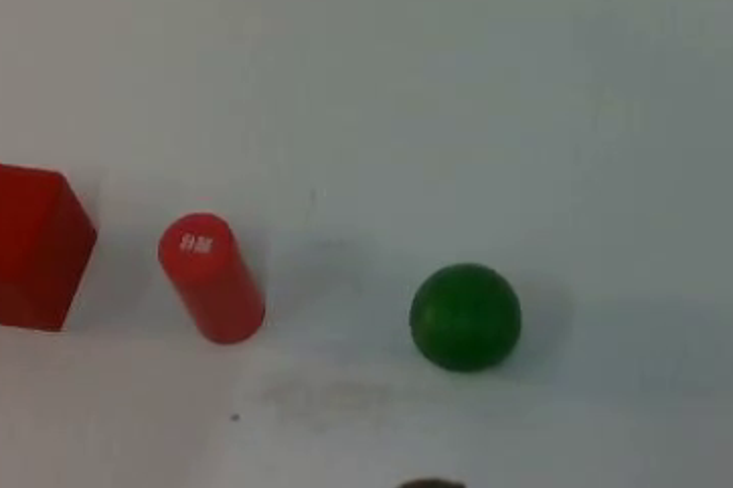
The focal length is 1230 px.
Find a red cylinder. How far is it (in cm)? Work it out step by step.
Pixel: (207, 272)
Edge pixels: (181, 295), (244, 263)
Size in pixels = √((244 − 181)² + (295 − 263)²) = 71 px
True size ≈ 2.6 cm
Depth = focal length × true size / size in pixels = 1230 × 2.6 / 71 = 45.0 cm
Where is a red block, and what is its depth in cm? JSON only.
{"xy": [1, 241], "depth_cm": 48.1}
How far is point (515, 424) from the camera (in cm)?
49.1
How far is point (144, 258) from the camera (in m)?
0.535
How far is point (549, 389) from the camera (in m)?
0.498
